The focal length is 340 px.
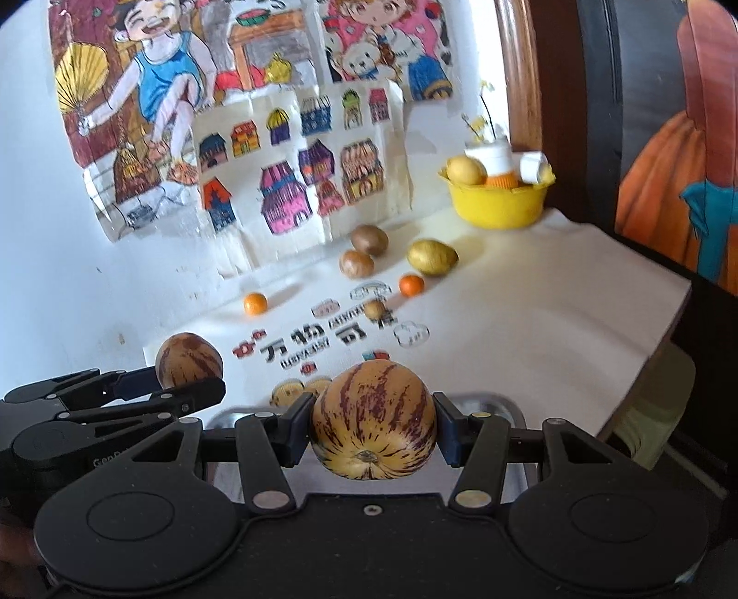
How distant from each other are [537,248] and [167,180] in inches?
22.80

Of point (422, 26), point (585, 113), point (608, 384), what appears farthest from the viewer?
point (585, 113)

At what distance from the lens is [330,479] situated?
270mm

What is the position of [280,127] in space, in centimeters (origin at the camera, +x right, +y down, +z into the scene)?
(-13.5, -27.9, 43.9)

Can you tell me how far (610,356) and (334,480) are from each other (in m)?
0.317

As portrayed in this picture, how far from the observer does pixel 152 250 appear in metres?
0.430

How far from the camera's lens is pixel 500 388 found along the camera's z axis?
0.328 metres

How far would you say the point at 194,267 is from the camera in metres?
0.481

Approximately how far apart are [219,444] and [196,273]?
0.475 m

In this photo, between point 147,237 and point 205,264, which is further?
point 205,264

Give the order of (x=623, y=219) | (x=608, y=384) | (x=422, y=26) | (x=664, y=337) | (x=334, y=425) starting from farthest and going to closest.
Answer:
1. (x=623, y=219)
2. (x=422, y=26)
3. (x=664, y=337)
4. (x=608, y=384)
5. (x=334, y=425)

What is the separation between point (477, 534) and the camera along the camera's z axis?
0.047 m

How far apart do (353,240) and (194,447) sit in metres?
0.526

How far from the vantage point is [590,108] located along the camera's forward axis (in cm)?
57.3

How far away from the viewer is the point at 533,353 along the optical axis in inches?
13.98

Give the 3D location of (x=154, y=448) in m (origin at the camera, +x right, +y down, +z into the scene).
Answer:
(-0.055, 0.033, 0.070)

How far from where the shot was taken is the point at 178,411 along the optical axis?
0.165 meters

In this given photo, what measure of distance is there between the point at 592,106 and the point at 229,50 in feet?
2.462

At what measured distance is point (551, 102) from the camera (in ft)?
1.693

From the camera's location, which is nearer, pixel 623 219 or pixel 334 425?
pixel 334 425

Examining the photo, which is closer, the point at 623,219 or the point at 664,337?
the point at 664,337

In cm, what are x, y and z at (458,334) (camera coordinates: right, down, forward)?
(10.1, 1.9, 40.0)

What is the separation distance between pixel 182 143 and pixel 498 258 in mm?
501
